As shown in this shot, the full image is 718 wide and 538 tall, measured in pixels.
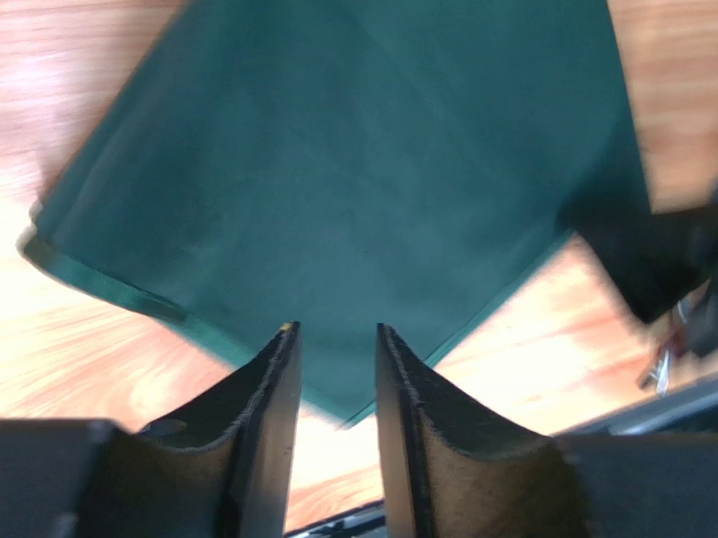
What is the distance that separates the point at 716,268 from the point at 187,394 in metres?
0.26

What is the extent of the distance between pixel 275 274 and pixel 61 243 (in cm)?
9.4

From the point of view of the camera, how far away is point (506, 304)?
0.32 meters

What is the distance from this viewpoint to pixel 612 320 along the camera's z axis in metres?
0.37

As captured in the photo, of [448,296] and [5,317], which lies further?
[448,296]

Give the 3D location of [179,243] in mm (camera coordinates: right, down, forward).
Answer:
(-80, -11, 213)

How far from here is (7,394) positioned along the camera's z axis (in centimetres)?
21.7

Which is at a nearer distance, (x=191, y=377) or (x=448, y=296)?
(x=191, y=377)

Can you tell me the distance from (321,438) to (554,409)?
21.1 centimetres

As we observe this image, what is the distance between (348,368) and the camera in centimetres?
29.3

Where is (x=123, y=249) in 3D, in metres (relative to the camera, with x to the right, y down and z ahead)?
(-0.101, -0.008, 0.204)

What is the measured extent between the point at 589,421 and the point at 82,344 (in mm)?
421

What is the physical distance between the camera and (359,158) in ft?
0.74

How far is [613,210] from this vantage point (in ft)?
0.92

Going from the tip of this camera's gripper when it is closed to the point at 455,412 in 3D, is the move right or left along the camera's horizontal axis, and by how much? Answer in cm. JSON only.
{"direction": "right", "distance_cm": 2.3}

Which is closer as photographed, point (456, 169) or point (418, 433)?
point (418, 433)

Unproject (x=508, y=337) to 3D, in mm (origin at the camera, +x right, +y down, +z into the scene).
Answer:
(103, 47, 337)

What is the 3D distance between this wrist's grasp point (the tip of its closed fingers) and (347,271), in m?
0.11

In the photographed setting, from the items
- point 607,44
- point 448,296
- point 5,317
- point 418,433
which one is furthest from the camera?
point 448,296

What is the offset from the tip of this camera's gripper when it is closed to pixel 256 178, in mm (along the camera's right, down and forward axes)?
(-39, -60, 63)

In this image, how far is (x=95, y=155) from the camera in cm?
18.2

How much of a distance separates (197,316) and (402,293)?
0.370ft

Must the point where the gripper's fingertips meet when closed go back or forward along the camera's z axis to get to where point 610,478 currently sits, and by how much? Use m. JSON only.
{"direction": "back", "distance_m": 0.118}

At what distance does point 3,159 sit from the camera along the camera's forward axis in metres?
0.17

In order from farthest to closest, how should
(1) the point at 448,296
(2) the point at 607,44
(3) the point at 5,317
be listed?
(1) the point at 448,296, (2) the point at 607,44, (3) the point at 5,317

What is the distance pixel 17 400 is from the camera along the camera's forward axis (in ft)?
0.72

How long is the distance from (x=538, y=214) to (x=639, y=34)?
10.1cm
